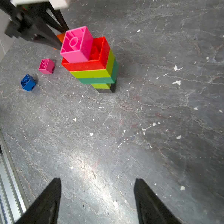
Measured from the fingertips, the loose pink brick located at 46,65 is 32.8 centimeters away.
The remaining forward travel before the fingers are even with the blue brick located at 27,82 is 28.5 centimeters.
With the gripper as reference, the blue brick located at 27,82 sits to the left.
